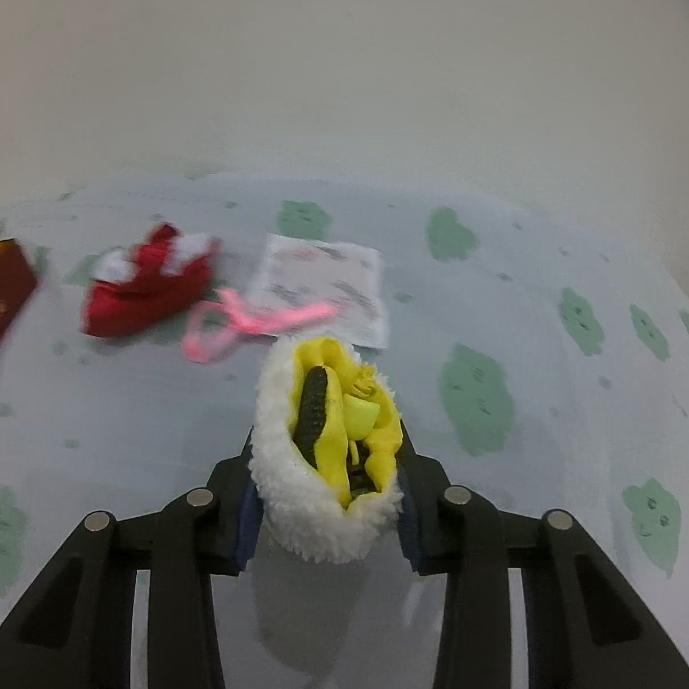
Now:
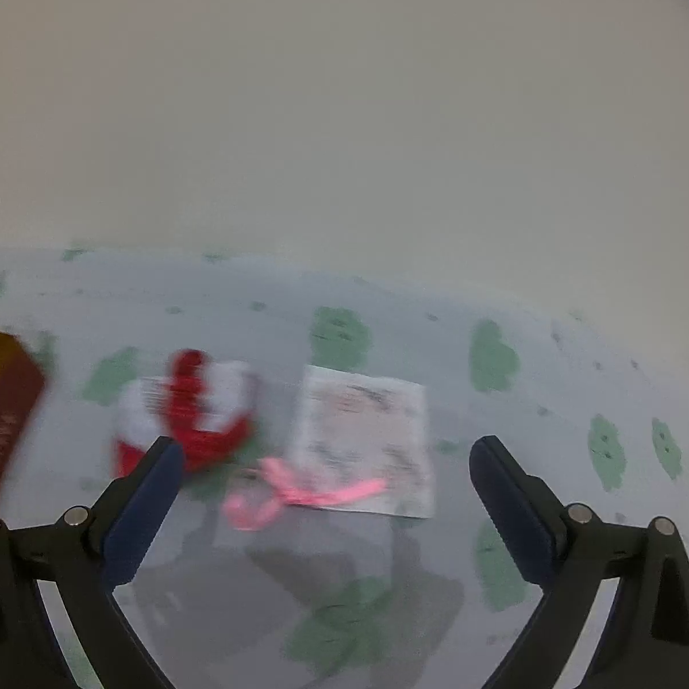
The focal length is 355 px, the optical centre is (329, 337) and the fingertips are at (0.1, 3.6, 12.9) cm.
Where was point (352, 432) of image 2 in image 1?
[306, 274]
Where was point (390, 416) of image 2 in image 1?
[344, 263]
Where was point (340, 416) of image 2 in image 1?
[295, 264]
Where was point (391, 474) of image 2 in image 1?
[343, 304]
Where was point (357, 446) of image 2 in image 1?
[310, 283]
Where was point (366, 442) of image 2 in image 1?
[320, 281]
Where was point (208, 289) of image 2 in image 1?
[186, 198]
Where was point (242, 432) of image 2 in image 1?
[205, 283]
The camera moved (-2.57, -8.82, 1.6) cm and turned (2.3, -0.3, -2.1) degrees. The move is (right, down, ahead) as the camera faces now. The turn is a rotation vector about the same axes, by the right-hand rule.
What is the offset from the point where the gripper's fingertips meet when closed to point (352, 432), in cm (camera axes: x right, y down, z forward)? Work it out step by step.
Match in image 1: (306, 274)
Lens distortion: small
With the camera's turn undone = (306, 274) rotated by (-2.3, 0.3, 2.1) degrees = (310, 288)
Disparity in y = 288 − 432 = -144 px
Pixels from centre = 288 − 337 = -49 px
Depth = (focal length × move down − pixels from centre × move ahead) ÷ disparity = (355 × (-8.82) − (-49) × 1.6) ÷ (-144) = (-3131.1 − (-78.4)) ÷ (-144) = -3052.7 ÷ (-144) = 21.2 cm
Right of the camera = (x − centre x) × depth ÷ focal length = (352 − 329) × 21.2 ÷ 355 = 1.4 cm
Down from the camera = (y − centre y) × depth ÷ focal length = (432 − 337) × 21.2 ÷ 355 = 5.7 cm
From the fingertips = (right, down, depth) − fingertips = (1.4, 5.7, 21.2) − (0.1, 3.6, 12.9) = (1.3, 2.1, 8.3) cm
Between the fingers? no
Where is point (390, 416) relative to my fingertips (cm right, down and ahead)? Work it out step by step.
Match in image 1: (344, 263)
Lens distortion: small
With the camera's turn undone = (344, 263) rotated by (-2.3, 0.3, 2.1) degrees = (348, 278)
Disparity in y = 278 − 416 = -138 px
Pixels from centre = 278 − 337 = -59 px
Depth = (focal length × move down − pixels from centre × move ahead) ÷ disparity = (355 × (-8.82) − (-59) × 1.6) ÷ (-138) = (-3131.1 − (-94.4)) ÷ (-138) = -3036.7 ÷ (-138) = 22.0 cm
Right of the camera ≈ 3.9 cm
Down from the camera ≈ 5.1 cm
From the fingertips = (right, down, depth) − fingertips = (3.9, 5.1, 22.0) − (0.1, 3.6, 12.9) = (3.8, 1.5, 9.1) cm
Between the fingers? no
